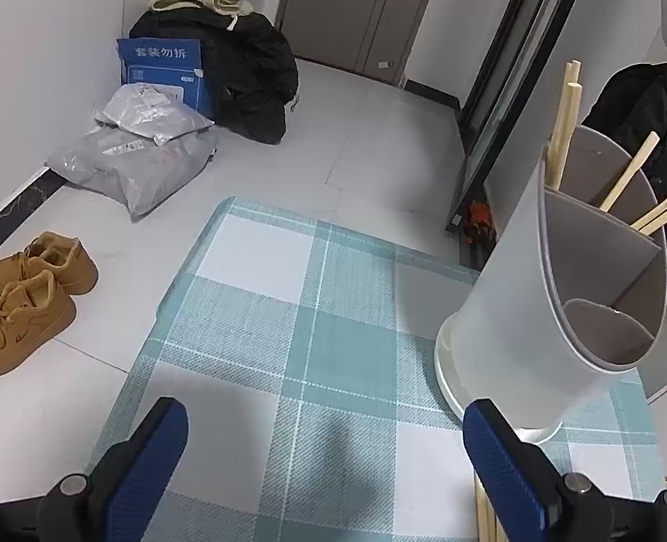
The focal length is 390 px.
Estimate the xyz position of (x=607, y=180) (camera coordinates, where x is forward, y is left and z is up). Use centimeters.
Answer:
(19.0, -16.8, 5.9)

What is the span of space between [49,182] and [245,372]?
99.1 centimetres

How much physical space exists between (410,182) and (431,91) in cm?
125.1

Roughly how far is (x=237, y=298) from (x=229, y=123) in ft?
3.831

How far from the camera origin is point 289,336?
24.0cm

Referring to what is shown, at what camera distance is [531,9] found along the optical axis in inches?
51.53

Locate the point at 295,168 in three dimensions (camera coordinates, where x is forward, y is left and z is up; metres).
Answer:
(1.198, 0.119, 0.327)

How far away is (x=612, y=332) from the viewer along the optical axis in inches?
6.47

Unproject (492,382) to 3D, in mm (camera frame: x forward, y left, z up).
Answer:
(196, -89, -61)

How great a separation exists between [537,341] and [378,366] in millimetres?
109

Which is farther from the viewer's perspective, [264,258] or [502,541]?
[264,258]

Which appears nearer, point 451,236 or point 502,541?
point 502,541

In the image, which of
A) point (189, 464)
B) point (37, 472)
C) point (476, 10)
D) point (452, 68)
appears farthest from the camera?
point (452, 68)

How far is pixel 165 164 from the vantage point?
2.888ft

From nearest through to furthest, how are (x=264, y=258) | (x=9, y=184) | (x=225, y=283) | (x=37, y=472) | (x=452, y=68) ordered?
(x=225, y=283) < (x=264, y=258) < (x=37, y=472) < (x=9, y=184) < (x=452, y=68)

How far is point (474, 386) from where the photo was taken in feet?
0.684

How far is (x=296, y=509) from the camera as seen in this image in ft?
0.541

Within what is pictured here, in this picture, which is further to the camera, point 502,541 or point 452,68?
point 452,68

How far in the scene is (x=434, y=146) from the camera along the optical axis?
165.3cm

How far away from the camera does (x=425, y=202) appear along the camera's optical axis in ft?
4.098

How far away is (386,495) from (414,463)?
2.7 cm

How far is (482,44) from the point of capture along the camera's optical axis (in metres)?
1.917

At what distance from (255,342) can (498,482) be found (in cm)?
17.5
